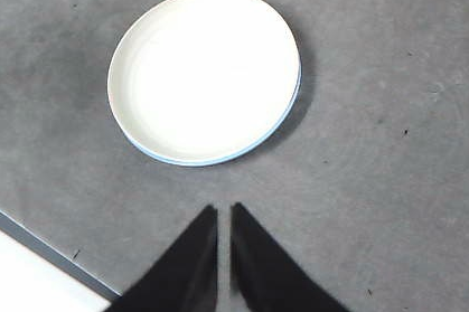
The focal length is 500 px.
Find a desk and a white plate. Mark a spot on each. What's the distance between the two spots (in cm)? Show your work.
Desk: at (414, 0), depth ≈ 53.6 cm
White plate: at (203, 72), depth ≈ 54.1 cm
Gap across the image ≈ 23.6 cm
Depth gap = 54.1 - 53.6 = 0.5 cm
Straight-line distance = sqrt(gap across the image^2 + depth gap^2) = sqrt(23.6^2 + 0.5^2) = 23.6 cm
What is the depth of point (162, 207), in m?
0.486
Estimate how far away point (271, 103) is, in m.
0.502
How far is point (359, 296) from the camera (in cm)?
40.7
